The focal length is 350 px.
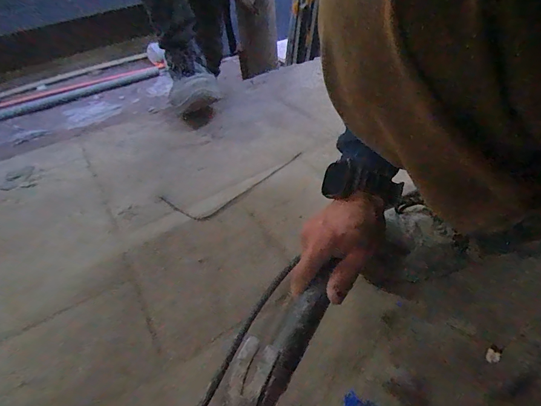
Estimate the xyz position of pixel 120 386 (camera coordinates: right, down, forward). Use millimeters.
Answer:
(-165, 202, 381)

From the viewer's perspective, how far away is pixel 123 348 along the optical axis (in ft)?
1.350

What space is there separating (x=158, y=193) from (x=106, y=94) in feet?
5.000

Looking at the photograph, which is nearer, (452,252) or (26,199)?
(452,252)

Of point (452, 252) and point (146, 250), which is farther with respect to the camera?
point (146, 250)

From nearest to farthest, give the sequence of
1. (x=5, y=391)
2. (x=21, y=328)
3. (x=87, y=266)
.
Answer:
(x=5, y=391), (x=21, y=328), (x=87, y=266)

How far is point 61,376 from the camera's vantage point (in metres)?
0.395

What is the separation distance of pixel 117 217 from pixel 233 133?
0.294 meters

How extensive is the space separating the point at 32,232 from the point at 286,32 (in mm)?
1039

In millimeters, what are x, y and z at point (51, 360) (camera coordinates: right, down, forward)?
(-256, 184, 406)

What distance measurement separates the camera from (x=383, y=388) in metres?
0.361

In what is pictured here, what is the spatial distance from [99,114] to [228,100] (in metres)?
1.138

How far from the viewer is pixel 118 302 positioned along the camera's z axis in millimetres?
461

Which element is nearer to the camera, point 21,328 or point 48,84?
point 21,328

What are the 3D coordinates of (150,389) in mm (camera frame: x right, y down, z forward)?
(-131, 203, 378)

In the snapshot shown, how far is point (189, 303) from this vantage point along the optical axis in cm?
45.1

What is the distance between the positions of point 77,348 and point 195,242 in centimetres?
19.7

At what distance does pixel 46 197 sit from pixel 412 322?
636 millimetres

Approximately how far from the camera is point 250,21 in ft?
3.097

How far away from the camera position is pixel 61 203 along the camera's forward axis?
1.962 feet

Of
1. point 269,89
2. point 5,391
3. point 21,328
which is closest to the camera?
point 5,391

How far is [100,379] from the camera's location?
389 millimetres

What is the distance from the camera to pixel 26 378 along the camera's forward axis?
0.391m
